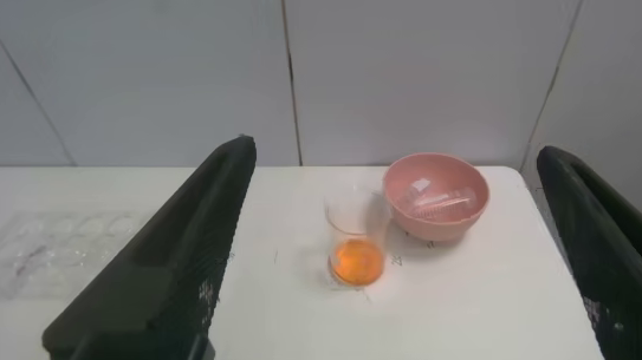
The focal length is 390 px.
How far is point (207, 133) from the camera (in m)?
0.632
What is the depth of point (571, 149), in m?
0.687
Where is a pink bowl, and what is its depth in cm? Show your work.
Location: (452, 176)
Edges: (386, 197), (488, 197)
Span in the image = 488 − 386 = 102 px
Physical span ≈ 14.4 cm
Distance from the camera = focal length × physical span / span in the image = 390 × 14.4 / 102 = 55.1 cm
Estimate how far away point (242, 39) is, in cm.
53.0
